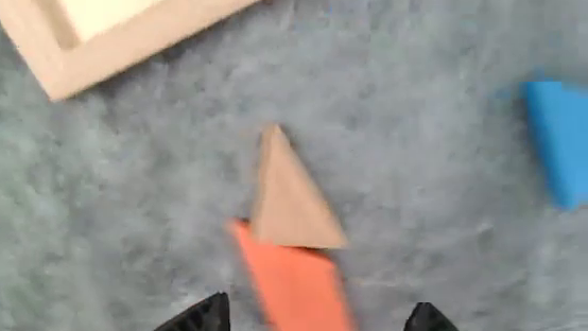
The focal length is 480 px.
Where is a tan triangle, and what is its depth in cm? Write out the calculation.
Pixel: (290, 197)
Edges: (250, 219), (314, 181)
Size in pixels = sqrt((314 - 250)^2 + (219 - 181)^2) = 74 px
Real size: about 2.3 cm
Distance from the camera = focal length * real size / size in pixels = 480 * 2.3 / 74 = 14.9 cm
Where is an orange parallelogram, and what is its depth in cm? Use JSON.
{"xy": [300, 295], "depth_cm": 16.5}
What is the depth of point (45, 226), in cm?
15.2
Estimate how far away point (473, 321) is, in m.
0.19
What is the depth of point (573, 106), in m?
0.15
